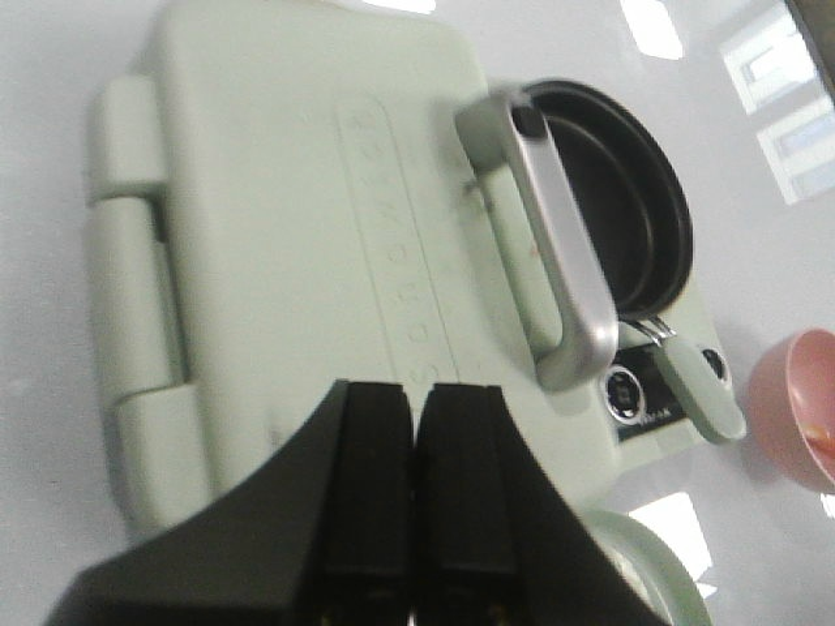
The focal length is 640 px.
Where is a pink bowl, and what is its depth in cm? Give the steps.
Position in the image: (784, 410)
Opposite edges: (791, 337), (791, 477)
Size in the image = 477 − 337 = 140 px
True size ≈ 10.3 cm
Depth = focal length × true size ÷ size in the image = 640 × 10.3 ÷ 140 = 47.1 cm
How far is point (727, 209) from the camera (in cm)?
62.6
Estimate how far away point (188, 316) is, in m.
0.235
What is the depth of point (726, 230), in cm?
61.1
